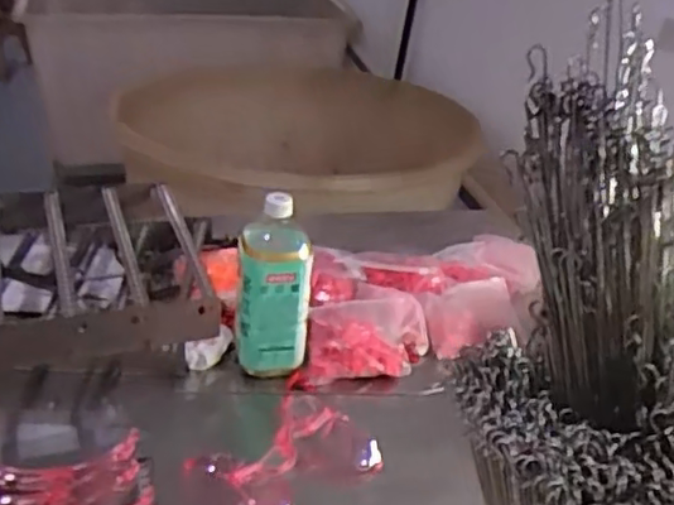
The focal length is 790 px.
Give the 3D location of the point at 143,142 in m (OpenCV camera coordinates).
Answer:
(-0.409, -0.233, 1.663)

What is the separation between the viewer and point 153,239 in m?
1.144

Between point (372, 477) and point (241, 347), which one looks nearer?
point (372, 477)

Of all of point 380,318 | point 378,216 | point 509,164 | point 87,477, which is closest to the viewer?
point 509,164

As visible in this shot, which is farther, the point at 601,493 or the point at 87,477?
the point at 87,477

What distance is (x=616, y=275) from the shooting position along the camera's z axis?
0.440 meters

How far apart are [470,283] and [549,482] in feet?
2.432

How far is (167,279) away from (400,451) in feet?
1.423

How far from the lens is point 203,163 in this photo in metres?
1.550

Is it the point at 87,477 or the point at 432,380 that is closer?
the point at 87,477

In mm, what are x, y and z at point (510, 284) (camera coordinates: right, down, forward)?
(248, 46, 1121)

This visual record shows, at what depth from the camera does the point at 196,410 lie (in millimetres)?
914

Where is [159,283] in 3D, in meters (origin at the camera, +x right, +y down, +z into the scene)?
(-0.250, 0.044, 1.107)

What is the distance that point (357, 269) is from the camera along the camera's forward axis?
107.5 centimetres

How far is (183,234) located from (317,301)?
0.651 feet

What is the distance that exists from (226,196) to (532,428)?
3.855 feet

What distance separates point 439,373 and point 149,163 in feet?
2.903

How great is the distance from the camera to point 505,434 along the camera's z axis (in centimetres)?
42.3

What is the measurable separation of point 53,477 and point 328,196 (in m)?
0.876

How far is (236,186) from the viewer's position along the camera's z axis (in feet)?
4.922

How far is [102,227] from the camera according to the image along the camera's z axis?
1.116m

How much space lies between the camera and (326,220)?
1317mm

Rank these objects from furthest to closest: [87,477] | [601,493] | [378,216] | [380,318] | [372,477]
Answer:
[378,216], [380,318], [372,477], [87,477], [601,493]
